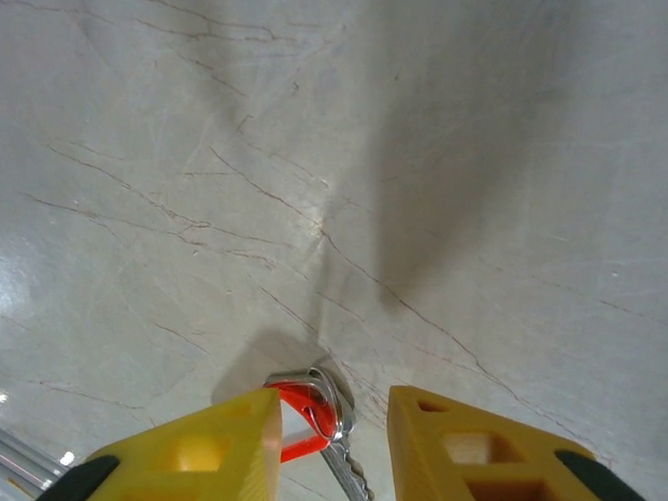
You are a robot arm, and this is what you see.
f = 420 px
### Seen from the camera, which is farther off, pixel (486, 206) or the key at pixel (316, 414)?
The key at pixel (316, 414)

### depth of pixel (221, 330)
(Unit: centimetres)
Approx. 11.4 centimetres

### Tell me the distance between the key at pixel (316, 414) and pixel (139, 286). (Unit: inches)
Approx. 2.4 inches

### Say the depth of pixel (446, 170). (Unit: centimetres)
Approx. 7.4 centimetres

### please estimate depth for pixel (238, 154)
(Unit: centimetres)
Approx. 8.7 centimetres

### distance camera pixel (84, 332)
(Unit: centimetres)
Approx. 14.1 centimetres

